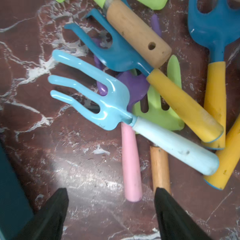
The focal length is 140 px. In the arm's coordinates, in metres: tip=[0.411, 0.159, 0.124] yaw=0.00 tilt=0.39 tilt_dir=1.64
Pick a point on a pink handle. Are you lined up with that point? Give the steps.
Pink handle: pixel (129, 162)
Spot straight below the gripper: (112, 148)
Gap right in the picture ≈ 0.023 m
Gap up in the picture ≈ -0.011 m
Picture right, in the arm's axes = (cos(yaw), sin(yaw)) = (cos(0.00), sin(0.00)) = (1.000, 0.000)
Picture up, in the arm's axes = (-sin(yaw), cos(yaw)) = (0.000, 1.000)
Move = gap right * picture right + gap up * picture up = 0.023 * (1.000, 0.000) + (-0.011) * (0.000, 1.000) = (0.023, -0.011) m
New position = tip + move = (0.411, 0.159) + (0.023, -0.011) = (0.434, 0.148) m
Length of the move = sqrt(0.023^2 + (-0.011)^2) = 0.025 m
Lined up (within 0.02 m)? 0.025 >= 0.02, so no
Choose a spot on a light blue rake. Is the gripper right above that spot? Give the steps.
Light blue rake: pixel (113, 106)
Spot straight below the gripper: (112, 148)
Gap right in the picture ≈ 0.000 m
Gap up in the picture ≈ 0.058 m
Picture right, in the arm's axes = (cos(yaw), sin(yaw)) = (cos(0.00), sin(0.00)) = (1.000, 0.000)
Picture up, in the arm's axes = (-sin(yaw), cos(yaw)) = (0.000, 1.000)
Move = gap right * picture right + gap up * picture up = 0.000 * (1.000, 0.000) + 0.058 * (0.000, 1.000) = (0.000, 0.058) m
New position = tip + move = (0.411, 0.159) + (0.000, 0.058) = (0.411, 0.217) m
Length of the move = sqrt(0.000^2 + 0.058^2) = 0.058 m
Lined up (within 0.02 m)? 0.058 >= 0.02, so no
